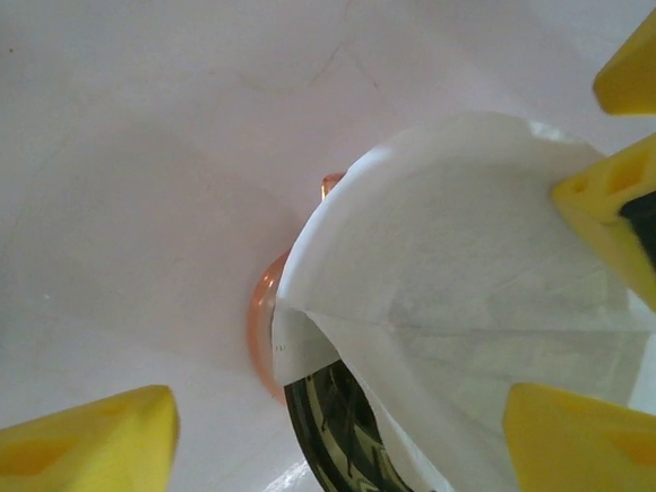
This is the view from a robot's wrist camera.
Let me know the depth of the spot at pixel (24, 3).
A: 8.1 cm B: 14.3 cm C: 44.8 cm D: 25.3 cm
D: 25.3 cm

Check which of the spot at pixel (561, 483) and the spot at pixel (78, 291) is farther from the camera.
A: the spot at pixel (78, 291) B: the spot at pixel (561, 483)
A: the spot at pixel (78, 291)

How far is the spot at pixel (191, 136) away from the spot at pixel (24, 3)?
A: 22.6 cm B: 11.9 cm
B: 11.9 cm

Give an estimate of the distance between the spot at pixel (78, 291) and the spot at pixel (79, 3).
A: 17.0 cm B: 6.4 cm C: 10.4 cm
A: 17.0 cm

